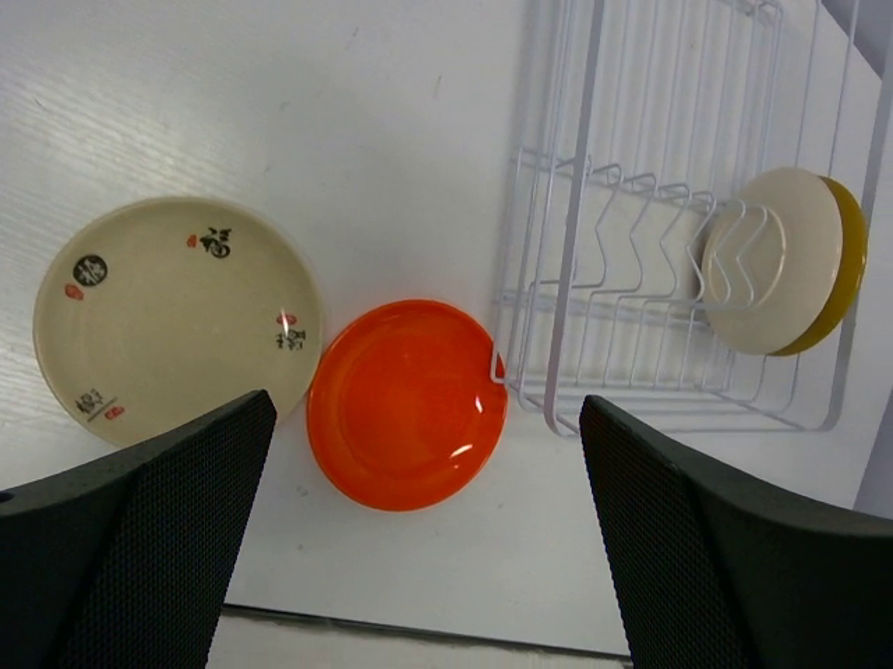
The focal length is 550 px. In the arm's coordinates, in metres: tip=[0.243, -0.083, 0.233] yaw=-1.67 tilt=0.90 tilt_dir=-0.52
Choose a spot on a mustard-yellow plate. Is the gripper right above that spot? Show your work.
Mustard-yellow plate: at (847, 265)
Where the gripper would land: (279, 340)
Gap right in the picture ≈ 0.365 m
Gap up in the picture ≈ 0.052 m
Picture right, in the arm's axes = (cos(yaw), sin(yaw)) = (cos(-1.67), sin(-1.67)) = (-0.099, -0.995)
Picture up, in the arm's axes = (-sin(yaw), cos(yaw)) = (0.995, -0.099)
Move = gap right · picture right + gap up · picture up = 0.365 · (-0.099, -0.995) + 0.052 · (0.995, -0.099) = (0.016, -0.368) m
Goal = tip + move = (0.243, -0.083) + (0.016, -0.368) = (0.259, -0.451) m
Distance to move = √(0.016² + (-0.368)²) = 0.368 m
Lined up (within 0.02 m)? 0.368 ≥ 0.02, so no
